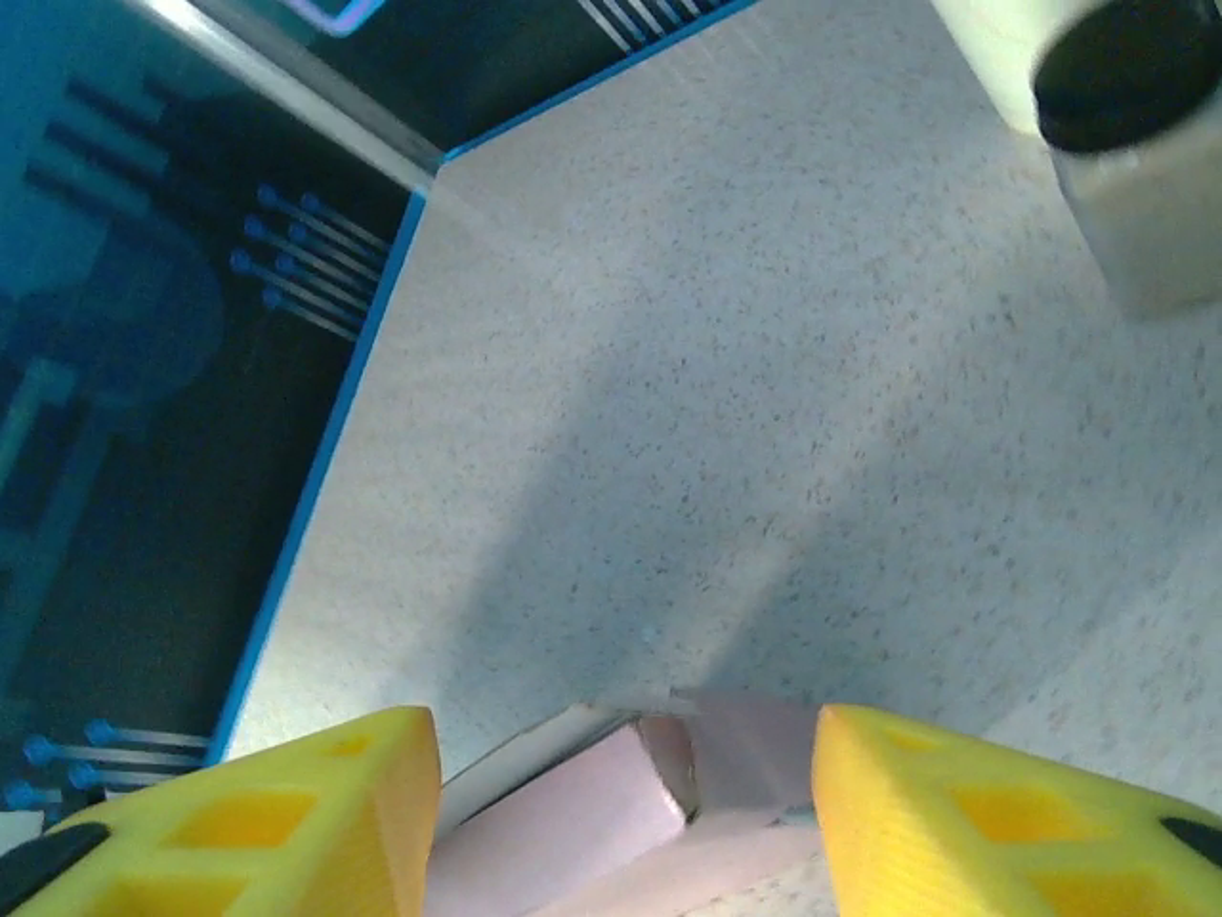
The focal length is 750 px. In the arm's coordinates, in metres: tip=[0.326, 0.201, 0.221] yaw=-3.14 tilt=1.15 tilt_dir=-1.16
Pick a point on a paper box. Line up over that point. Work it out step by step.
Paper box: pixel (642, 810)
Where the gripper would land: (1079, 833)
Error right in the image ≈ -0.059 m
Error up in the image ≈ 0.002 m
Image right, in the arm's axes = (cos(yaw), sin(yaw)) = (cos(-3.14), sin(-3.14)) = (-1.000, -0.002)
Image up, in the arm's axes = (-sin(yaw), cos(yaw)) = (0.002, -1.000)
Move = error right * image right + error up * image up = -0.059 * (-1.000, -0.002) + 0.002 * (0.002, -1.000) = (0.059, -0.002) m
New position = tip + move = (0.326, 0.201) + (0.059, -0.002) = (0.385, 0.199) m
Distance to move = sqrt(0.059^2 + (-0.002)^2) = 0.059 m
Lined up to begin with (within 0.02 m)? 0.059 >= 0.02, so no
